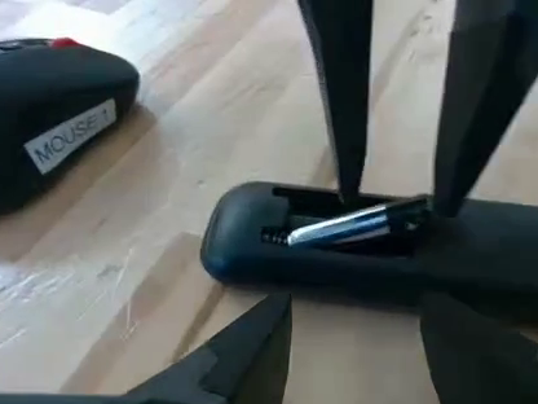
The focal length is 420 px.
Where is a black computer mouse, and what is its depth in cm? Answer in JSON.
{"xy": [10, 123], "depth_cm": 14.5}
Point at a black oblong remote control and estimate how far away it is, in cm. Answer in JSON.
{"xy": [442, 253], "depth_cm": 12.6}
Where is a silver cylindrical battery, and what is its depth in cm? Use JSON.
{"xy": [344, 227], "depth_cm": 12.6}
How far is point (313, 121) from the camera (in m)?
0.191
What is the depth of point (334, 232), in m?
0.126
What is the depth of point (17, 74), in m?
0.150
